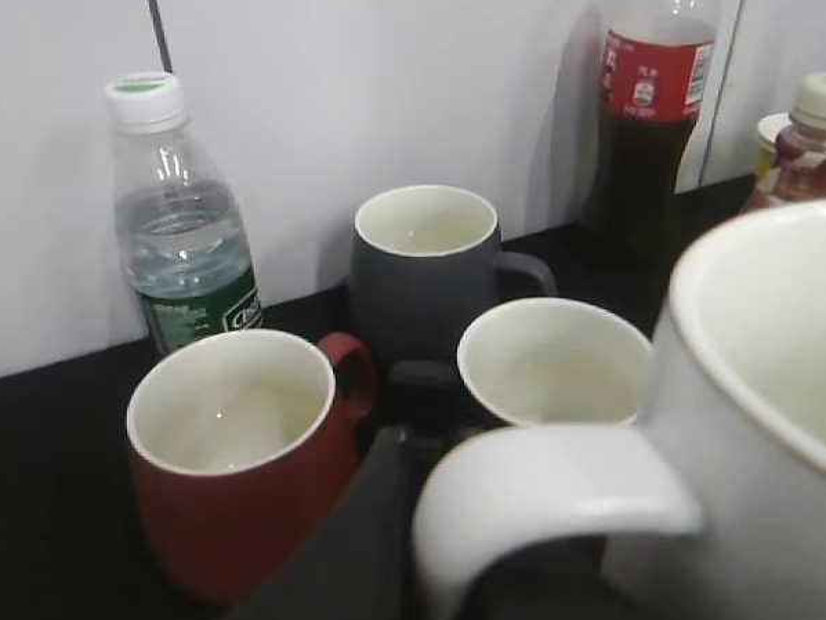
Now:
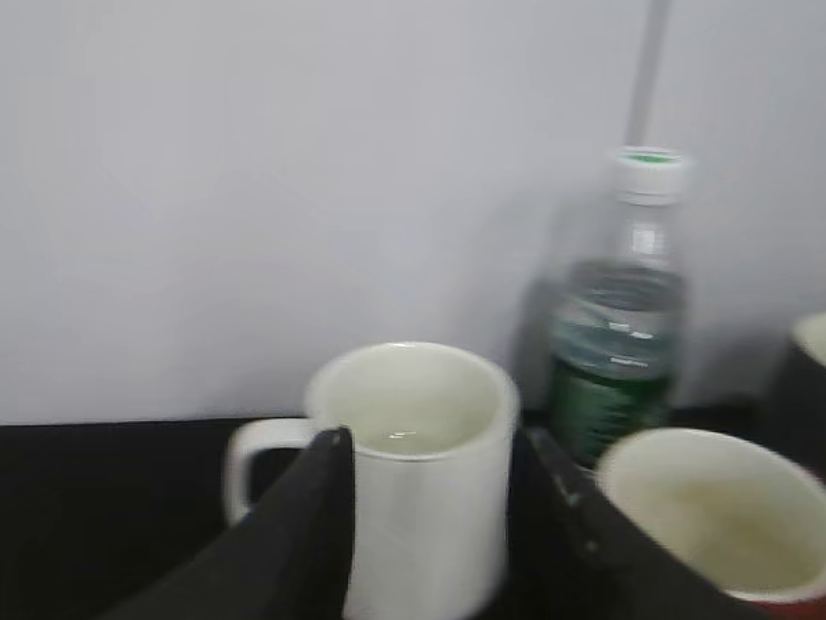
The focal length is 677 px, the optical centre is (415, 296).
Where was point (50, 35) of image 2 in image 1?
out of view
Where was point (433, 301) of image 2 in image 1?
hidden
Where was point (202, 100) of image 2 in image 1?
out of view
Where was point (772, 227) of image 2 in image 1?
[492, 167]
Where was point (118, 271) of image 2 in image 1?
out of view
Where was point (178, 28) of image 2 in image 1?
out of view
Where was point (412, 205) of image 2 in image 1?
hidden
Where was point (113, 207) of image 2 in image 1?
out of view
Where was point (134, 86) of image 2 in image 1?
out of view
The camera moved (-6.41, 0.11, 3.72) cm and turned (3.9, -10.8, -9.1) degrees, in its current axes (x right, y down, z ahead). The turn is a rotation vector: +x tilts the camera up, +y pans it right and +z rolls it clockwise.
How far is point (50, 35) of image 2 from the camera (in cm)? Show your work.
Match in image 1: out of view, so can't triangulate
Estimated depth ≈ 32.3 cm
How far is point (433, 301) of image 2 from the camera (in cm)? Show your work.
Match in image 1: hidden, so can't triangulate
Estimated depth ≈ 41.0 cm
